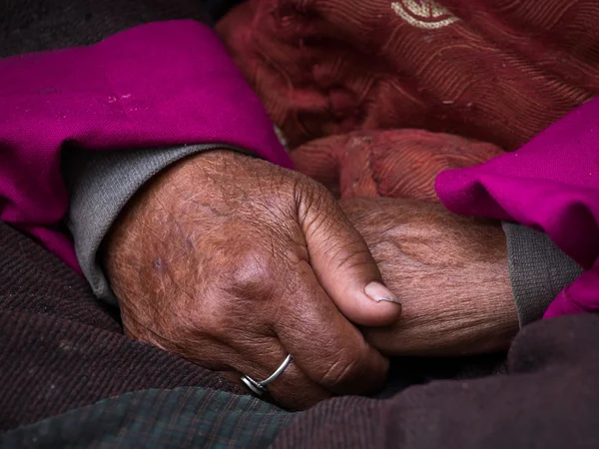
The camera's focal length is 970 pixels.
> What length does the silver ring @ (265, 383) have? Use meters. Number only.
0.021
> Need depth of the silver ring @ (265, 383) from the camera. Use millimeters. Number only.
391
